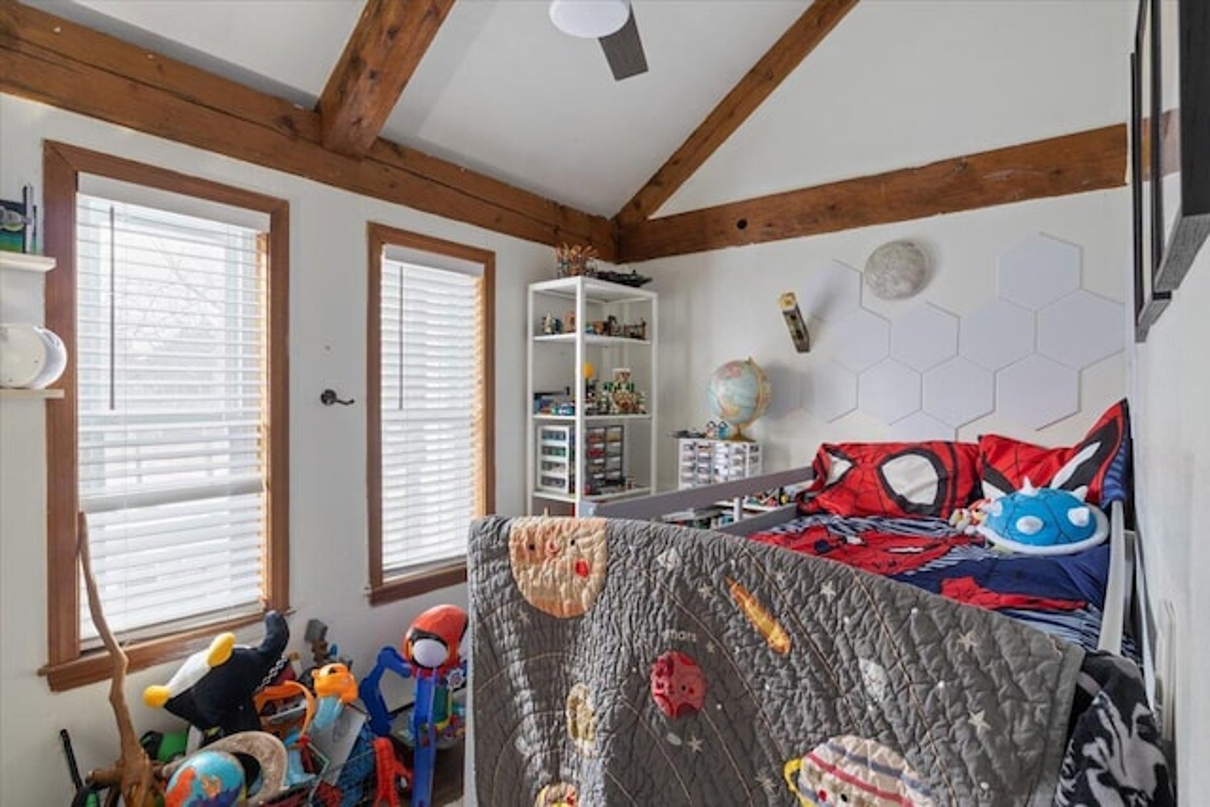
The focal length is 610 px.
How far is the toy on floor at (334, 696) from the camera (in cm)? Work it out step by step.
Edge pixels: (328, 663), (328, 728)
Actual span ≈ 21.3 cm
Apparent span = 728 − 663 = 65 px
Distance = focal length × actual span / apparent span = 610 × 21.3 / 65 = 199.9 cm
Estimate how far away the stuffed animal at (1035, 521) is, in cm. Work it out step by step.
Edge pixels: (981, 512), (1109, 530)
Actual span ≈ 36.7 cm
Apparent span = √((1109 − 981)² + (530 − 512)²) = 129 px
Distance = focal length × actual span / apparent span = 610 × 36.7 / 129 = 173.5 cm
